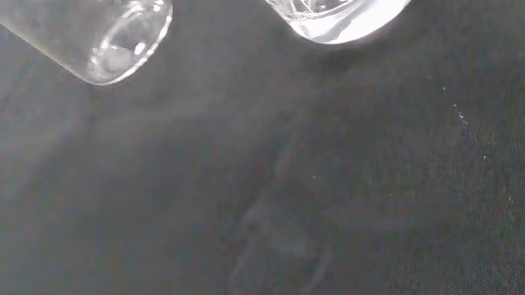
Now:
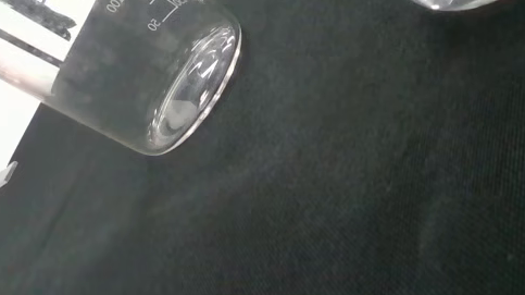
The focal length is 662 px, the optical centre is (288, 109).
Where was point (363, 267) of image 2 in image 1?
[245, 177]
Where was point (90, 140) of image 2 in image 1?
[24, 57]
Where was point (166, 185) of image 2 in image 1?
[108, 109]
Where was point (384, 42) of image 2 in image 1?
[272, 49]
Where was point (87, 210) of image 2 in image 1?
[29, 116]
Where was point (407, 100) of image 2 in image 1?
[280, 89]
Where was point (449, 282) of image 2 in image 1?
[287, 188]
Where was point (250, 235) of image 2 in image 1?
[176, 153]
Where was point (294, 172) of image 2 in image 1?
[208, 118]
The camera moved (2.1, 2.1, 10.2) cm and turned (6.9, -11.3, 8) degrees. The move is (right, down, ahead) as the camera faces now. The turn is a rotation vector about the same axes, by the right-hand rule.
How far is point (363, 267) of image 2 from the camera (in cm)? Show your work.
In image 1: (245, 177)
Lens distortion: small
Corrected for the turn = (245, 177) rotated by (-6.9, 11.3, -8) degrees = (392, 256)
Shift in x = 392 - 363 = 29 px
Pixels from centre = 392 - 288 = 104 px
Depth = (focal length * move right - pixels from centre * move ahead) / shift = (662 * 2.1 - 104 * 10.2) / 29 = (1390.2 - 1060.8) / 29 = 329.4 / 29 = 11.4 cm
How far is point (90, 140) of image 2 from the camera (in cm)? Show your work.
In image 1: (24, 57)
Lens distortion: small
Corrected for the turn = (24, 57) rotated by (-6.9, 11.3, -8) degrees = (167, 164)
Shift in x = 167 - 90 = 77 px
Pixels from centre = 167 - 288 = -121 px
Depth = (focal length * move right - pixels from centre * move ahead) / shift = (662 * 2.1 - (-121) * 10.2) / 77 = (1390.2 - (-1234.2)) / 77 = 2624.4 / 77 = 34.1 cm
